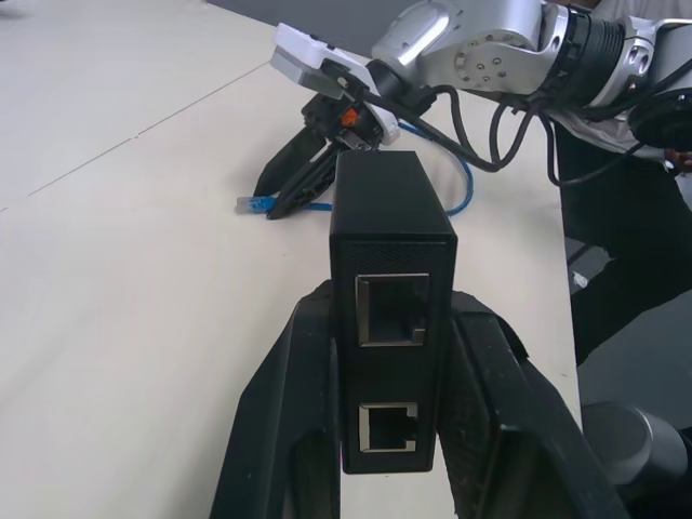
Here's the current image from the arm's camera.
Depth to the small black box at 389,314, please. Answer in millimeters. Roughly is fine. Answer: around 72 mm
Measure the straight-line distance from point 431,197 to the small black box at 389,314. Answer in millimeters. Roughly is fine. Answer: around 26 mm
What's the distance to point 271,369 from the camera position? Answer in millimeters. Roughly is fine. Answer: around 68 mm
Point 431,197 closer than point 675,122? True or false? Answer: true
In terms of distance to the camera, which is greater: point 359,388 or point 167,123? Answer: point 167,123
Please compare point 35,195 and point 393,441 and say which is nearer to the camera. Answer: point 393,441
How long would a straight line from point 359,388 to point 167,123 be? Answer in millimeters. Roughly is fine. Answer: around 380 mm
